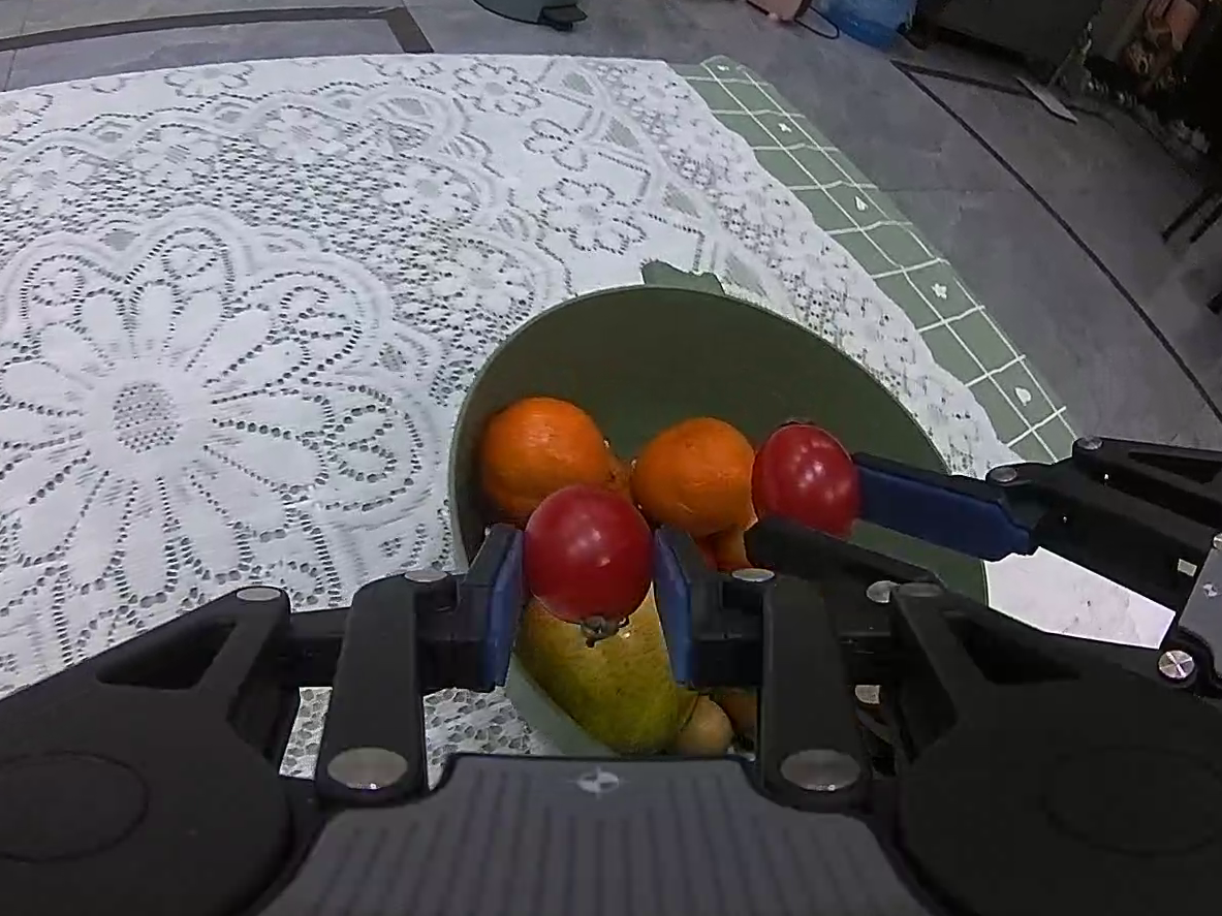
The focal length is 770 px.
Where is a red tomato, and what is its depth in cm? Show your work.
Location: (589, 550)
Endpoints: (589, 485), (589, 621)
Apparent size = 621 - 485 = 136 px
Real size ≈ 2.7 cm
Distance from the camera = focal length × real size / apparent size = 770 × 2.7 / 136 = 15.3 cm
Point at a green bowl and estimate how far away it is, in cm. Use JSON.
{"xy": [697, 334], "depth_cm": 31.2}
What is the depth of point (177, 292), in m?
0.33
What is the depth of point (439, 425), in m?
0.33
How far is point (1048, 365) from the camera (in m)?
1.36
